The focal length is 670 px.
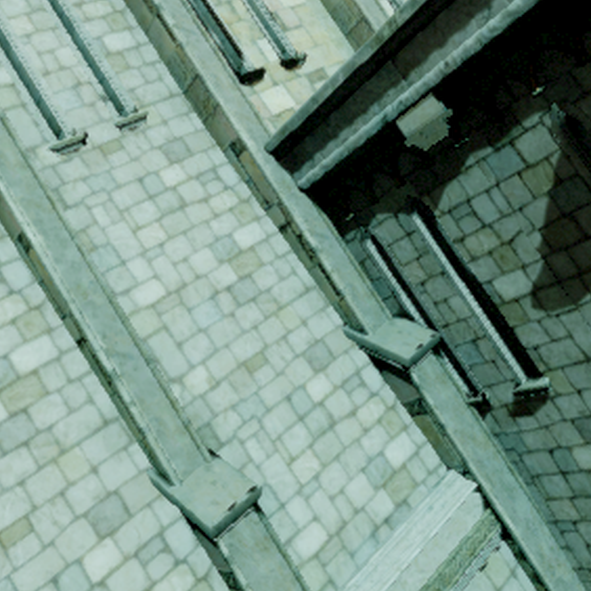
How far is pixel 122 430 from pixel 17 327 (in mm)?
1556

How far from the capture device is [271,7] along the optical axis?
10585 millimetres

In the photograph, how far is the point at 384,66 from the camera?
7181mm

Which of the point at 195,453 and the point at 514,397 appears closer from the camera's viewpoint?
the point at 195,453

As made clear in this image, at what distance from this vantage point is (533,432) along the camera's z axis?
8529mm

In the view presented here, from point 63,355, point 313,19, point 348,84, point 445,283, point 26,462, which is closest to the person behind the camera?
point 26,462

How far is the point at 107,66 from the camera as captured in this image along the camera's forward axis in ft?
28.1

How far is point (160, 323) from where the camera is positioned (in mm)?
7726

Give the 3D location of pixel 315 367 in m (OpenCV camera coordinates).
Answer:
(0.20, 0.86, 8.55)

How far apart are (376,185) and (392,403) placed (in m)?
2.79

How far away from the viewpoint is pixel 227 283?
8.35 metres

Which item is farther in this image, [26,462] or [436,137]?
[436,137]

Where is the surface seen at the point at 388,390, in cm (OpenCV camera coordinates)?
(114, 118, 898)

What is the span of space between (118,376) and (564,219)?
15.6ft

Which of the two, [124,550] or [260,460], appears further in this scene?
[260,460]

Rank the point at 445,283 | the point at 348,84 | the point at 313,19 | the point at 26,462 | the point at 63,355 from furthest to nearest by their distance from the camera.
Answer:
the point at 313,19, the point at 445,283, the point at 348,84, the point at 63,355, the point at 26,462

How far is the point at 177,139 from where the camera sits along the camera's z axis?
8794mm

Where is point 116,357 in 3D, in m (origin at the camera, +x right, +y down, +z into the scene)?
(-1.90, 0.63, 6.93)

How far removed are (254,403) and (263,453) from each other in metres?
0.57

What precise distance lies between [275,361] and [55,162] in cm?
362

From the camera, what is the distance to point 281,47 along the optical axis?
10518 mm

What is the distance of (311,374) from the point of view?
849 cm

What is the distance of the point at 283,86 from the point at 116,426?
5.83 meters
